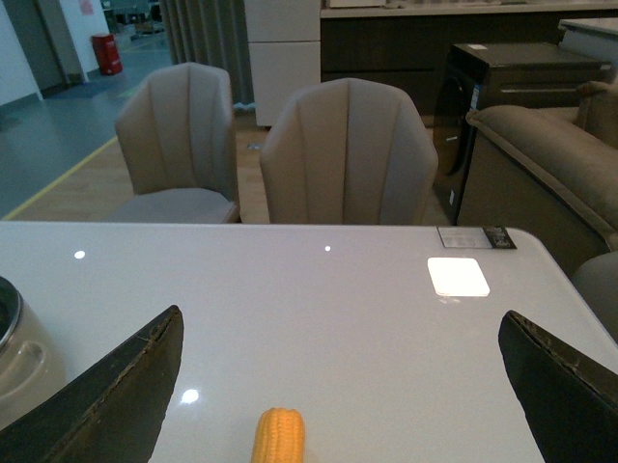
[INFO] range to the corn from gripper tips: 0.304 metres.
